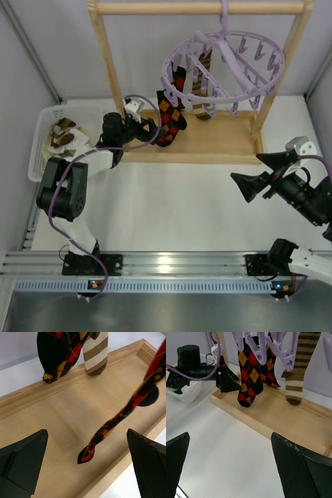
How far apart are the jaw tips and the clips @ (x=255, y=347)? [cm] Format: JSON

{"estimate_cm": 18.5}

